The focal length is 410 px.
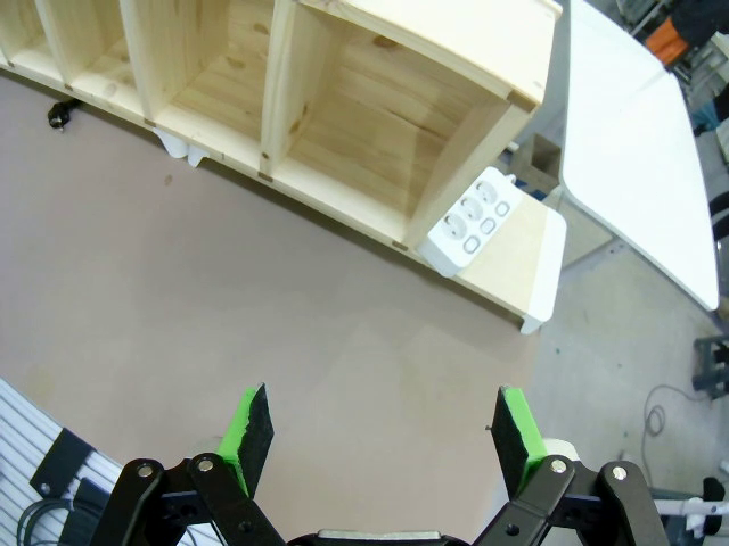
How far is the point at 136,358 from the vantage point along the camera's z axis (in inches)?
17.24

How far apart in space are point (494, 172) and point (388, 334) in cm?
27.6

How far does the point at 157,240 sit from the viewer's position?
0.492 m

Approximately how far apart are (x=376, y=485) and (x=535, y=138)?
5.640ft

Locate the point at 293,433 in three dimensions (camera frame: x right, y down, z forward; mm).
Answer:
(-85, 180, 460)

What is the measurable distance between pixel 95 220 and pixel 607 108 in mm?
1188

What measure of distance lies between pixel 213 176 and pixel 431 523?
0.555m

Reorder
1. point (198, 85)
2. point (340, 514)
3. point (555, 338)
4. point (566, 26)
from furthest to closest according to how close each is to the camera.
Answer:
point (555, 338) → point (566, 26) → point (198, 85) → point (340, 514)

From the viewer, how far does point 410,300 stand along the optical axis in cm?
55.7

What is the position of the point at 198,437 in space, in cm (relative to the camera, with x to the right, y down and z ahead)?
(-19.4, 18.1, 42.8)

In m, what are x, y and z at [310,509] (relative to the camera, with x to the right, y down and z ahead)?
(-0.065, 0.269, 0.434)

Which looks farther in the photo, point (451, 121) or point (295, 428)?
point (451, 121)

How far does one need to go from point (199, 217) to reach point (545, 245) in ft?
1.647

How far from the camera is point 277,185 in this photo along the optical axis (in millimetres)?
499

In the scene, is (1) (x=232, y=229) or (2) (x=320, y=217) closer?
(1) (x=232, y=229)

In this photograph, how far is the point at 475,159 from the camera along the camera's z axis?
1.113 ft

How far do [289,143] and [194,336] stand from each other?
264 mm

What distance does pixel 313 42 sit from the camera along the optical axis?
35.5cm

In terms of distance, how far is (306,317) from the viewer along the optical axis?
1.681 feet

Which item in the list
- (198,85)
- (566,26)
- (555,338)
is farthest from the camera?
(555,338)

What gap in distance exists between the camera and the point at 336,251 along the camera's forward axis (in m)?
0.553

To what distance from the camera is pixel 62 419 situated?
0.384 metres
